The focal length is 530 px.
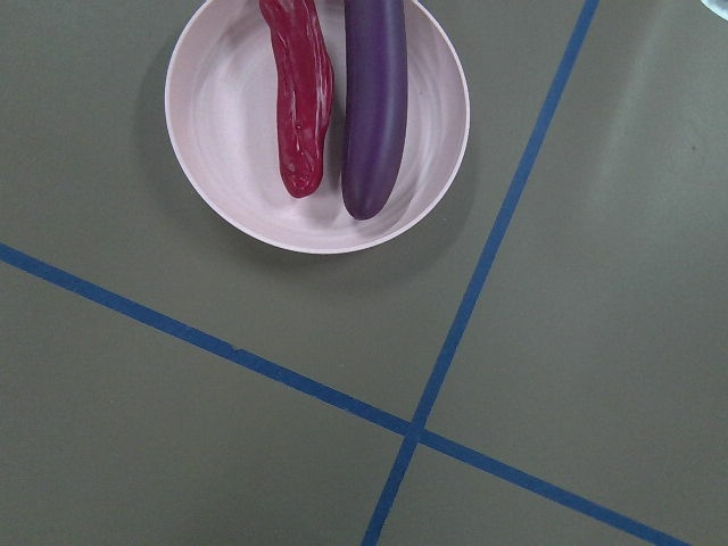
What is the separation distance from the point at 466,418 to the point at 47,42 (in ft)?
1.26

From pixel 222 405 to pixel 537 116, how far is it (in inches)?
12.02

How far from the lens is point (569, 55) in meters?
0.40

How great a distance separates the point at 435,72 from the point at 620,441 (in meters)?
0.29

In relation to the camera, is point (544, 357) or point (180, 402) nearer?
point (180, 402)

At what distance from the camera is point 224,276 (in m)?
0.35

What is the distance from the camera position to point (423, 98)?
1.232ft

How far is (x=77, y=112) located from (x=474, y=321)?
1.002ft

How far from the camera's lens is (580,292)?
15.17 inches

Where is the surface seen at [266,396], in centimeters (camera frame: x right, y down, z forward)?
(-6.5, 8.1, 35.2)

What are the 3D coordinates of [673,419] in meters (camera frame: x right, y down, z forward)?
(0.227, 0.106, 0.386)

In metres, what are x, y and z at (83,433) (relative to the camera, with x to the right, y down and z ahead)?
(-0.179, 0.101, 0.336)

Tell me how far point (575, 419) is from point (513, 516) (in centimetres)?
8.1

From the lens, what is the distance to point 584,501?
372 millimetres

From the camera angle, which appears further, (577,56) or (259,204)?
(577,56)

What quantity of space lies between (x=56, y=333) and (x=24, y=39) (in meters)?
0.20

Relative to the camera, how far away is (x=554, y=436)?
37.3 centimetres

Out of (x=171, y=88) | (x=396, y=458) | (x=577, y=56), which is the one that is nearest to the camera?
(x=171, y=88)

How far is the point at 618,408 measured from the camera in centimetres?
38.1

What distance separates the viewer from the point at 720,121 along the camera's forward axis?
1.356 feet

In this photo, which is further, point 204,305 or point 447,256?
point 447,256

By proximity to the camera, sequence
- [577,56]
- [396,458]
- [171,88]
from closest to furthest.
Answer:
[171,88]
[396,458]
[577,56]

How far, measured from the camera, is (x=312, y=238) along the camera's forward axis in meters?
0.35
